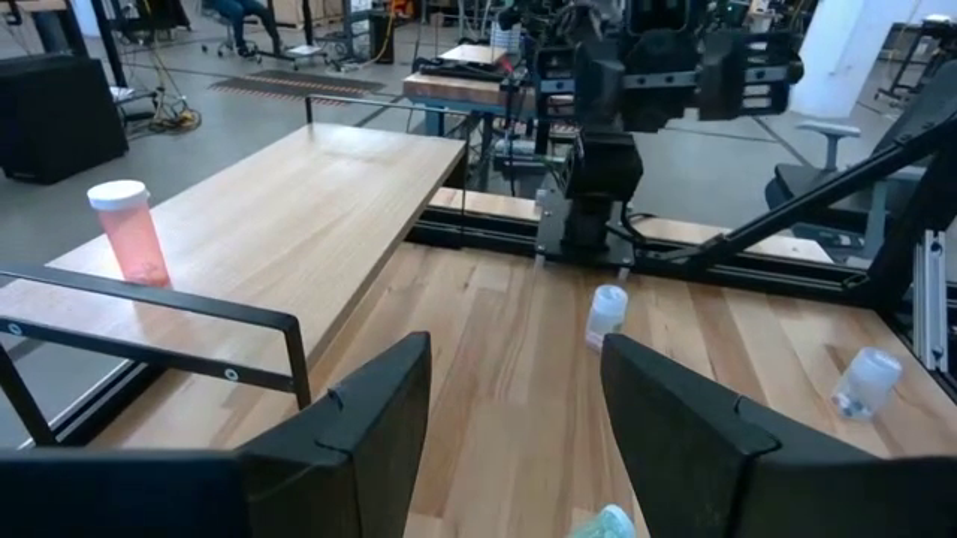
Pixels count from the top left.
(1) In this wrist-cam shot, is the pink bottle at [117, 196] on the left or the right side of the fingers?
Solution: For the pink bottle at [117, 196], it's left.
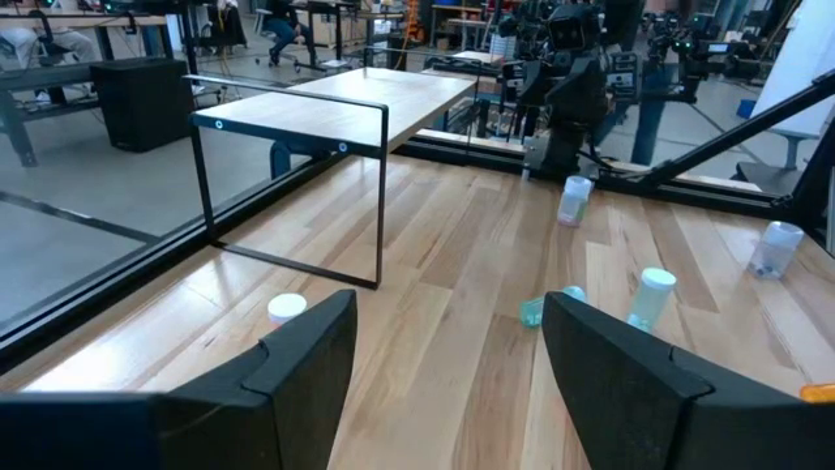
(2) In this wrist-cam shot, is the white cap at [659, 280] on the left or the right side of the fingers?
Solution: For the white cap at [659, 280], it's right.
